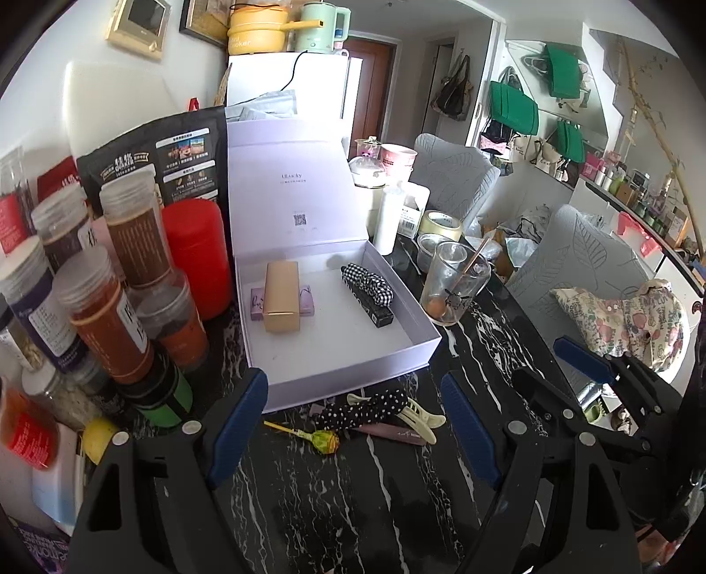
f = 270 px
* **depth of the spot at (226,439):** 7.0 cm.
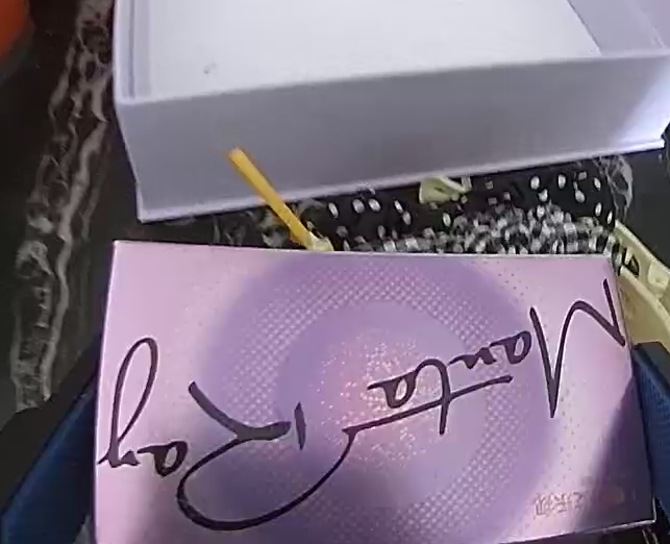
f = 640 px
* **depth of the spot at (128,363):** 9.3 cm.
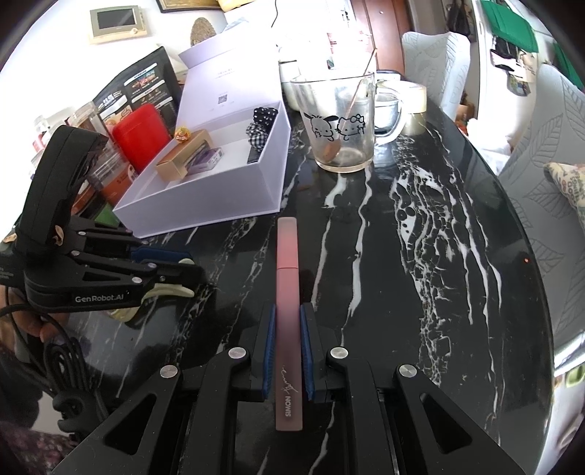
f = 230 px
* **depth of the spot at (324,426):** 10.0 cm.
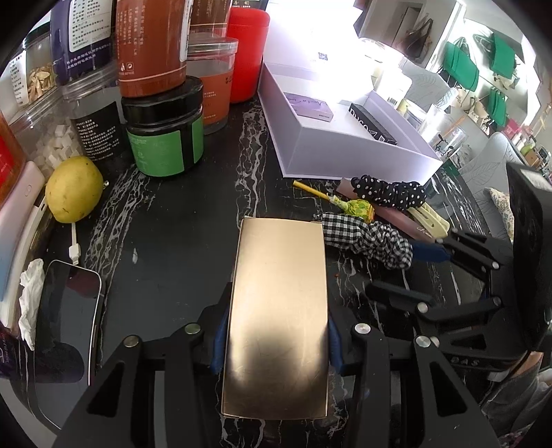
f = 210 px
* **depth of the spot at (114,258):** 12.5 cm.
